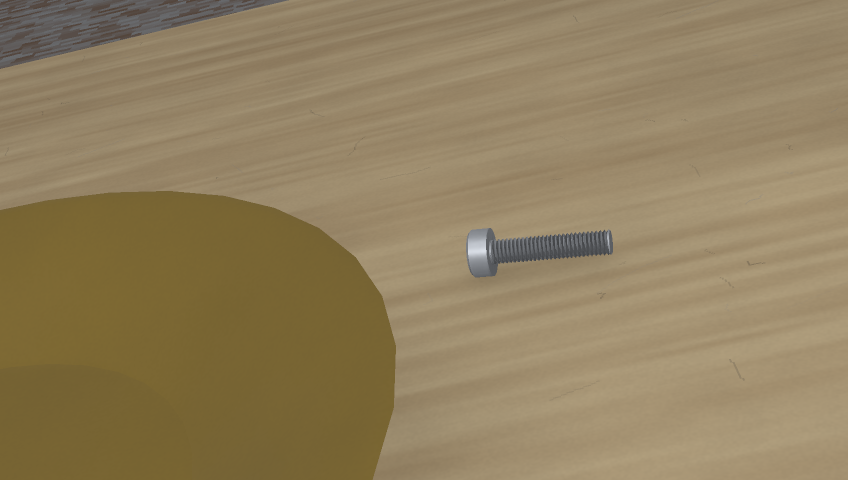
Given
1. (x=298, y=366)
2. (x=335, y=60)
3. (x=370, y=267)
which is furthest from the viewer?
(x=335, y=60)

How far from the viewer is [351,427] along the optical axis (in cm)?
18.1

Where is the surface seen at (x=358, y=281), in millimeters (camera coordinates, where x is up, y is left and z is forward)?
(-7, 11, 213)

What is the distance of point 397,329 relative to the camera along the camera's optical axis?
23.5cm

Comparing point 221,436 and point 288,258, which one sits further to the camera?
point 288,258

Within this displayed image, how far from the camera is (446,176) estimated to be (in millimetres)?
285

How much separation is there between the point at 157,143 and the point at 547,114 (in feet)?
0.366

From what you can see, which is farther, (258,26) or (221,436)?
(258,26)

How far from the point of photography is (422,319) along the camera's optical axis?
0.776ft

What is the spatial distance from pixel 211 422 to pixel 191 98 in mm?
172

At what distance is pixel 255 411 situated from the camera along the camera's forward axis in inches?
8.11

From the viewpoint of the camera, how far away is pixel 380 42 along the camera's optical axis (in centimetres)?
37.0

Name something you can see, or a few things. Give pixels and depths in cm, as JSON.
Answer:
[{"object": "bolt", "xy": [530, 249], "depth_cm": 23.8}]

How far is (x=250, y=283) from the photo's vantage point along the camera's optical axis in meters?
0.232

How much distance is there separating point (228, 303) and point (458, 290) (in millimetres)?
45

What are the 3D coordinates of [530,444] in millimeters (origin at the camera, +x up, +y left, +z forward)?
(-33, -17, 198)

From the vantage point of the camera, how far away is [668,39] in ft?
1.061

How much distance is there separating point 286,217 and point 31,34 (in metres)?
2.596
